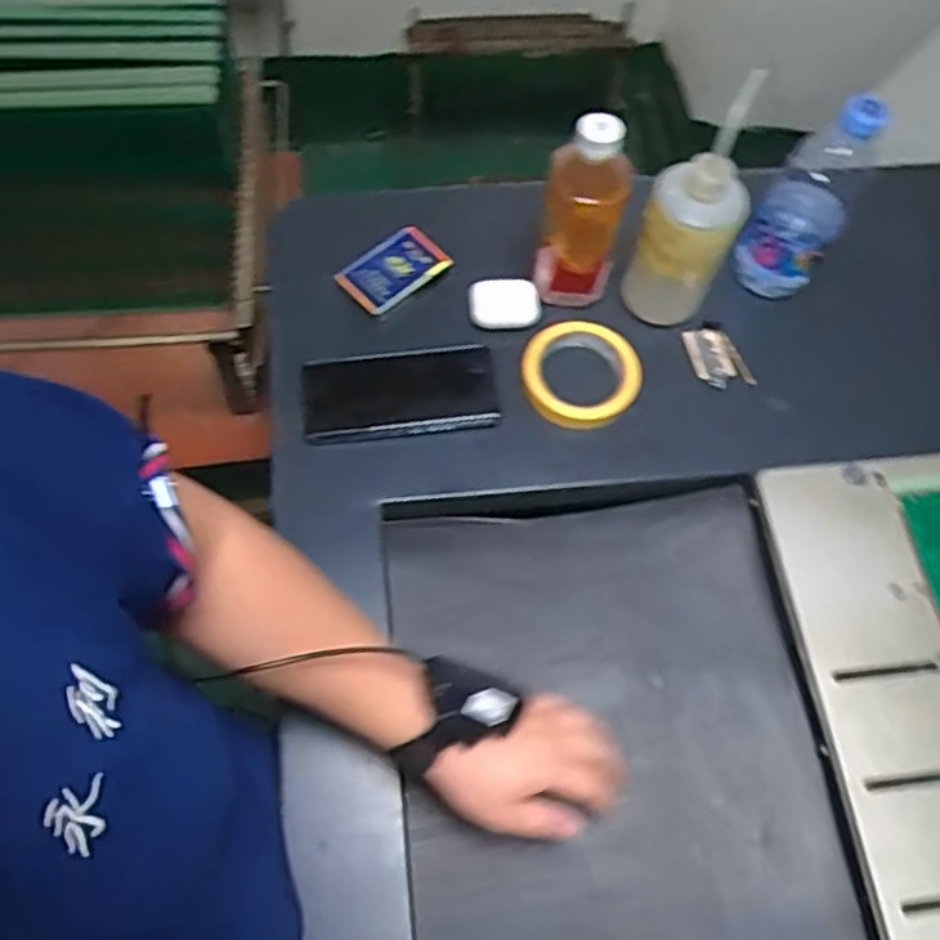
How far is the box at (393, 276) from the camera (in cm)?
75.8
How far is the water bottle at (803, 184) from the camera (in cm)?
72.2
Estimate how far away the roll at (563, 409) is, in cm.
73.2
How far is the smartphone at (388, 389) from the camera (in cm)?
71.8
